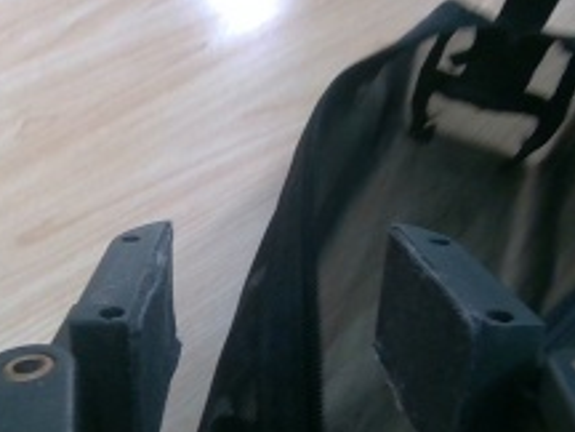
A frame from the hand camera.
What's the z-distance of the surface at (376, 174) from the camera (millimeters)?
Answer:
I'd say 253 millimeters.
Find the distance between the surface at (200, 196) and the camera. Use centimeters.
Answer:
Estimated at 23.9 centimeters.
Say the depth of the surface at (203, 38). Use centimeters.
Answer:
The camera is 31.5 centimeters from the surface at (203, 38).
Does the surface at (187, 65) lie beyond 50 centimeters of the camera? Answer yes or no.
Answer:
No
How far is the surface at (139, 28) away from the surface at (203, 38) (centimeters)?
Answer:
About 3.6 centimeters.
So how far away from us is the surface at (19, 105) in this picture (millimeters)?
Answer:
It's 267 millimeters away.
